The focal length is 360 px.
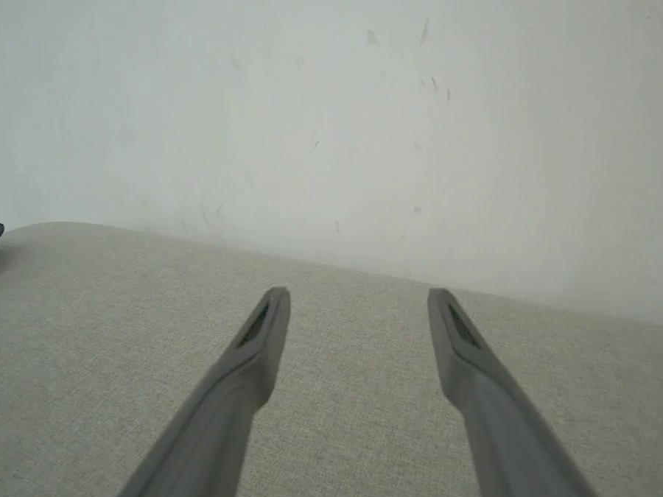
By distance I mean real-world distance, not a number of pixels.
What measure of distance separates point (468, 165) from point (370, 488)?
0.375m

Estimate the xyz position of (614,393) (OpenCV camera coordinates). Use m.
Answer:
(0.216, 0.112, 0.257)

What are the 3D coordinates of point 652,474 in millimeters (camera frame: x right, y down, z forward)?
(196, 139, 199)

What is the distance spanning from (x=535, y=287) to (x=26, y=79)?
3.071ft

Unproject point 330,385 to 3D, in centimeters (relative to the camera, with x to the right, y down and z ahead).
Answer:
(-0.1, 10.1, 26.7)

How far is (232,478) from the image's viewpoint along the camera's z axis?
6.9 cm

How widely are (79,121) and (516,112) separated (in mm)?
727

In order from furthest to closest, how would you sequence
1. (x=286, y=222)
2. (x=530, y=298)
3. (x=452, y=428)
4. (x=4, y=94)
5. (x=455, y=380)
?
(x=4, y=94) > (x=286, y=222) > (x=530, y=298) > (x=452, y=428) > (x=455, y=380)

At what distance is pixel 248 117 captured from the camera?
54.4 centimetres

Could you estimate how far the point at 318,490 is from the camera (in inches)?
7.93

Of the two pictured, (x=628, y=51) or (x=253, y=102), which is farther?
(x=253, y=102)

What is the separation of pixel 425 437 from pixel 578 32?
40.5 centimetres

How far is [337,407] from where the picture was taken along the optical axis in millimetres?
249

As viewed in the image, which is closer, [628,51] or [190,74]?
[628,51]

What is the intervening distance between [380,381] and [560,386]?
0.459 ft

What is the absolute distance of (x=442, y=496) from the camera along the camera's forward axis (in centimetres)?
19.5

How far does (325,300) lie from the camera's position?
0.370 meters

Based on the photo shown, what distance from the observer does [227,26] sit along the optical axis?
19.41 inches

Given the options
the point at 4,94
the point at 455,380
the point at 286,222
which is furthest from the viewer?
the point at 4,94

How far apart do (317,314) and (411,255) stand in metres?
0.238

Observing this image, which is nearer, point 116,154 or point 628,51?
point 628,51

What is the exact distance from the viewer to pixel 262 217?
2.037 ft

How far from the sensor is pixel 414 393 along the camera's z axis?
0.258m
